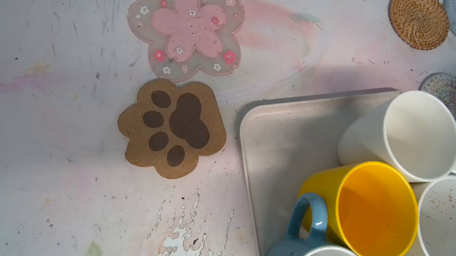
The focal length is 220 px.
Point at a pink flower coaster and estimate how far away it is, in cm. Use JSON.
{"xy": [188, 21], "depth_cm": 29.9}
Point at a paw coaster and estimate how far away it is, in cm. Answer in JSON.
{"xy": [173, 128], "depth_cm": 27.3}
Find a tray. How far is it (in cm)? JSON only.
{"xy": [290, 134], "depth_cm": 29.7}
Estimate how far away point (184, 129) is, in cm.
27.5
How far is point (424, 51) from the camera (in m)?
0.36
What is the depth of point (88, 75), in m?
0.27
